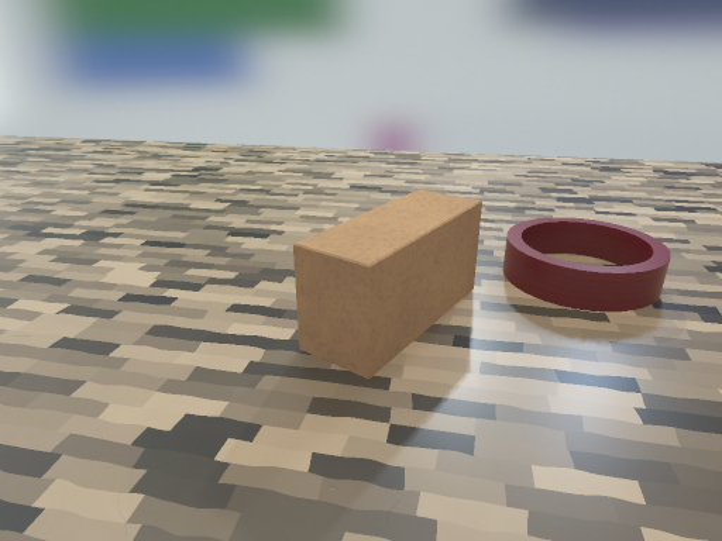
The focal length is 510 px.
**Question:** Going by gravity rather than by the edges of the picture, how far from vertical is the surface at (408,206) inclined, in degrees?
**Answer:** 90

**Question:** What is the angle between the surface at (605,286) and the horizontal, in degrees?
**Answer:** 90

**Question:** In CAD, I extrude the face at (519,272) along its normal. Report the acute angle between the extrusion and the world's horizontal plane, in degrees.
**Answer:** 0

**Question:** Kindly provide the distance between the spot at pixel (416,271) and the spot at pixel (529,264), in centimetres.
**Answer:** 9

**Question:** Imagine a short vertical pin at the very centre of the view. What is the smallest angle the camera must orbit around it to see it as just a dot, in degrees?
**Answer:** 65

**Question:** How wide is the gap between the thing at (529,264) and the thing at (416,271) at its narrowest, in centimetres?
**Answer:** 3

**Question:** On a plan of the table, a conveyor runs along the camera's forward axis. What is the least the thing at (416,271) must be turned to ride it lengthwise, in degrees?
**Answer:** 36

